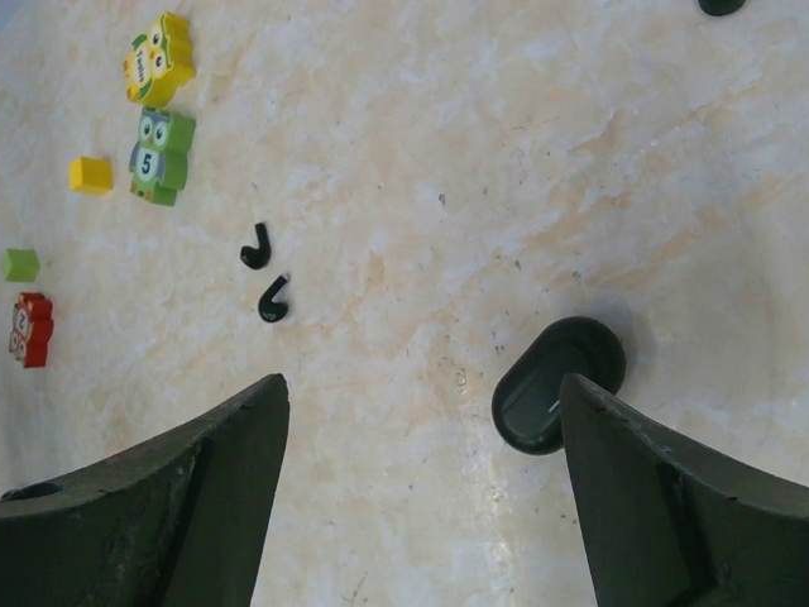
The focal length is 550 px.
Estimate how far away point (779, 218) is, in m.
0.200
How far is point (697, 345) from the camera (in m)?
0.216
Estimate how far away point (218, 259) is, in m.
0.396
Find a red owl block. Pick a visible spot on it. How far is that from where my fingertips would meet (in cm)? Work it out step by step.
Where the fingertips would meet: at (424, 383), depth ~ 14.9 cm
Red owl block: at (30, 331), depth ~ 54.5 cm
Ahead = object depth - fingertip depth = 54.5 - 14.9 = 39.6 cm
Right of the fingertips ~ -40.7 cm
Down from the fingertips ~ 0.4 cm
Straight-line distance = sqrt(ahead**2 + right**2 + down**2) = sqrt(39.6**2 + (-40.7)**2 + 0.4**2) = 56.8 cm
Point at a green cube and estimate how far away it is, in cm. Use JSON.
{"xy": [19, 264], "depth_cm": 56.3}
